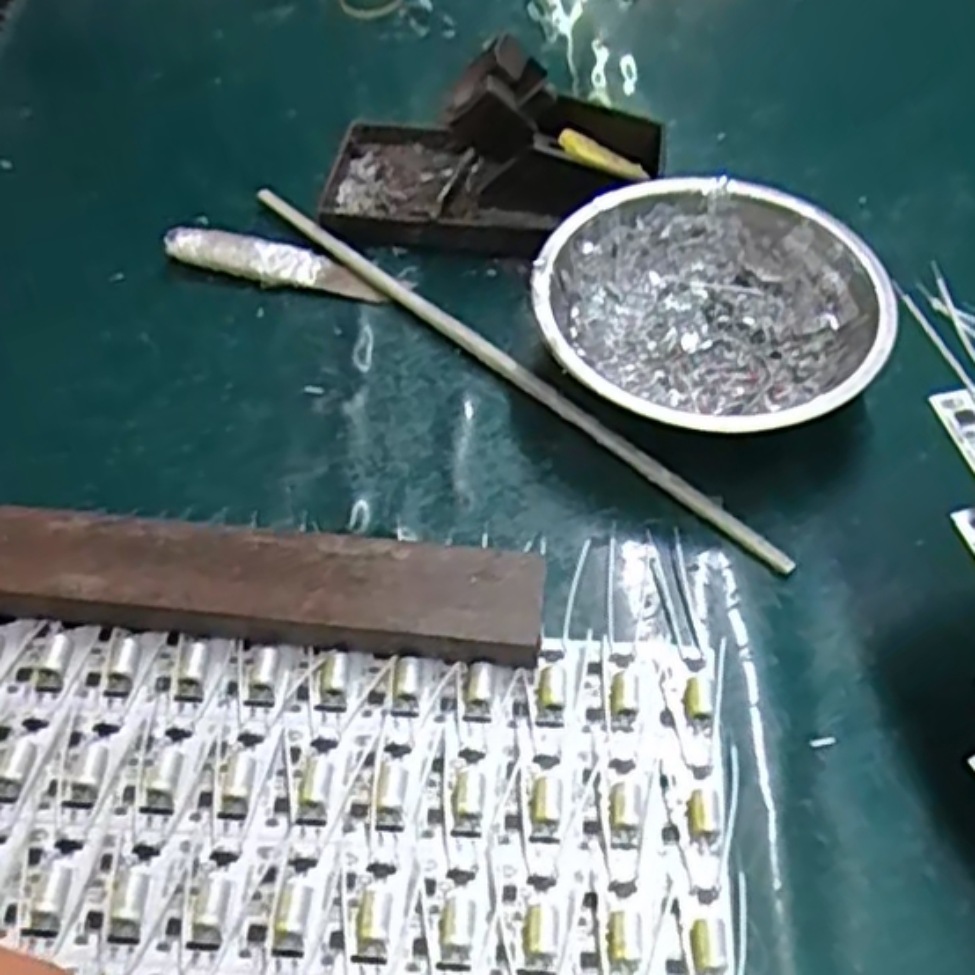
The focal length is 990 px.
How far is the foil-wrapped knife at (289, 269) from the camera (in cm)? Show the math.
Edge pixels: (164, 244), (382, 294)
Physical span across the view ≈ 9.4 cm
Span in pixels = √((382 - 164)² + (294 - 244)²) = 224 px
Distance = focal length · physical span / span in pixels = 990 · 9.4 / 224 = 41.5 cm
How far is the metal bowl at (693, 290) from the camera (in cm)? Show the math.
Edge pixels: (533, 305), (898, 305)
Physical span across the view ≈ 13.7 cm
Span in pixels = 898 - 533 = 365 px
Distance = focal length · physical span / span in pixels = 990 · 13.7 / 365 = 37.2 cm
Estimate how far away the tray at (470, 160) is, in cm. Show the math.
Edge pixels: (319, 218), (661, 126)
Physical span across the view ≈ 15.1 cm
Span in pixels = √((661 - 319)² + (218 - 126)²) = 354 px
Distance = focal length · physical span / span in pixels = 990 · 15.1 / 354 = 42.2 cm
